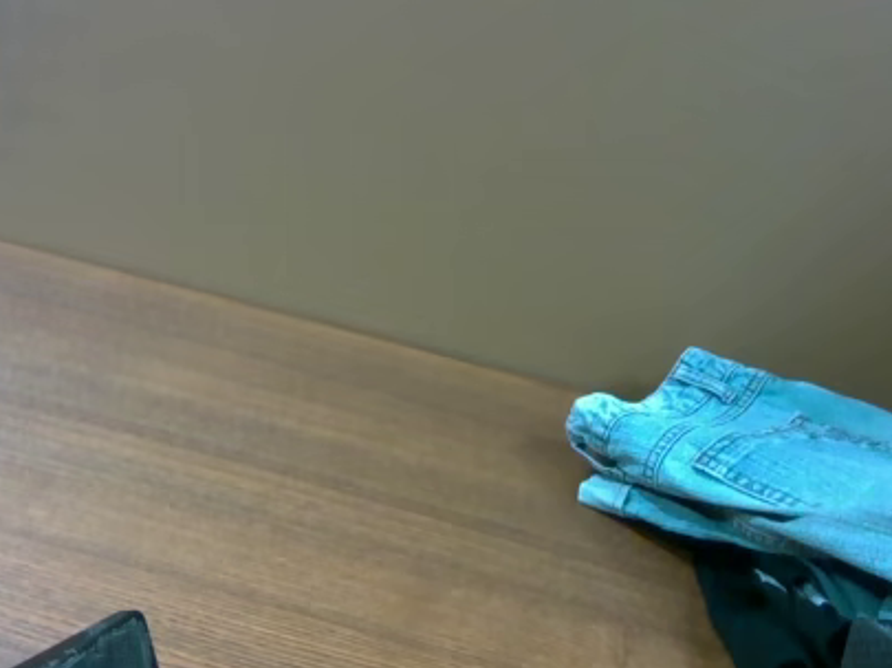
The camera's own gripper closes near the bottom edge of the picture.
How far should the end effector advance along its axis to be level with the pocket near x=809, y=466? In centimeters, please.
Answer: about 27.7 centimeters
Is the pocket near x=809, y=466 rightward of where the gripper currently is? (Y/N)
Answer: Y
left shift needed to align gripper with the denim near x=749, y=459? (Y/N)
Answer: N
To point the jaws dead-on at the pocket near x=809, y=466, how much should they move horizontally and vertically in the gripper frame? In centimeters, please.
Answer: right: 16.4 centimeters, down: 13.6 centimeters
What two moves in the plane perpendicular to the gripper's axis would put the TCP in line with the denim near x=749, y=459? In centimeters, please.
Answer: right: 13.3 centimeters, down: 13.6 centimeters
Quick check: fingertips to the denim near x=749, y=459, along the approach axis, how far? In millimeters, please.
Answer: about 285 millimeters
